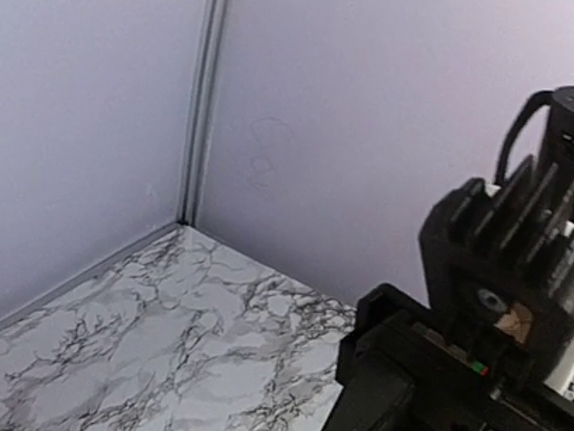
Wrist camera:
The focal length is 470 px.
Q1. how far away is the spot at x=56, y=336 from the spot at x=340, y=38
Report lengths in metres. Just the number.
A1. 0.605

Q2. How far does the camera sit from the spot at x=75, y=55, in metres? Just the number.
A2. 0.568

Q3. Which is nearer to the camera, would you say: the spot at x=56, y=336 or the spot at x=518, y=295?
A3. spot at x=518, y=295

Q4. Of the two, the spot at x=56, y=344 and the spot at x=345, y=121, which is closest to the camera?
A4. spot at x=56, y=344

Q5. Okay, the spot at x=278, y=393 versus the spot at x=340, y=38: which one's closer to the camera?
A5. spot at x=278, y=393

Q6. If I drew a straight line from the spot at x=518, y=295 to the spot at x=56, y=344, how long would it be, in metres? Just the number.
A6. 0.635

